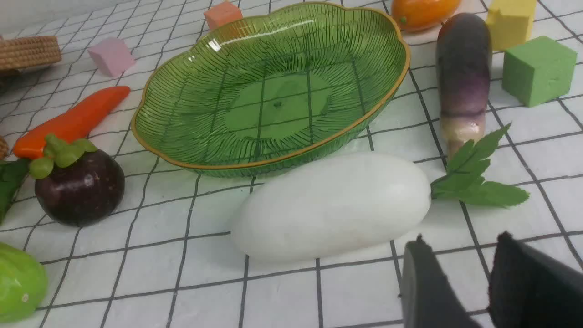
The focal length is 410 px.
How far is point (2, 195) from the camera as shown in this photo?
366 mm

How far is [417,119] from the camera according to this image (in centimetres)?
33.0

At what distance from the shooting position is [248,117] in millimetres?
392

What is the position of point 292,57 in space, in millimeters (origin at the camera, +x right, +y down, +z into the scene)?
(-9, -122, 444)

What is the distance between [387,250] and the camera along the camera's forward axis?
25.3 centimetres

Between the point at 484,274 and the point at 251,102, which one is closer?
the point at 484,274

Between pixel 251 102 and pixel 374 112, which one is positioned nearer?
pixel 374 112

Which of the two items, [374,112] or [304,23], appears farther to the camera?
[304,23]

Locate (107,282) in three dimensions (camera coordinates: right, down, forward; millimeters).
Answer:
(-135, 77, 290)

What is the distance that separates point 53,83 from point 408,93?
0.476 meters

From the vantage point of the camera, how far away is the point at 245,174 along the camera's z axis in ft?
1.019

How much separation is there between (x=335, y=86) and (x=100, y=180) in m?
0.218

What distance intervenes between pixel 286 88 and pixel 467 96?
0.180 m

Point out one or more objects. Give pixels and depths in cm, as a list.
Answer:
- radish [332,205]: 23.2 cm

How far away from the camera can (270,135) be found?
1.196 feet

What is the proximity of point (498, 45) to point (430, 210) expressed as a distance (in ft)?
0.641

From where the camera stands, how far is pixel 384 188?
231 millimetres

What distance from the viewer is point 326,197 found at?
23.4cm
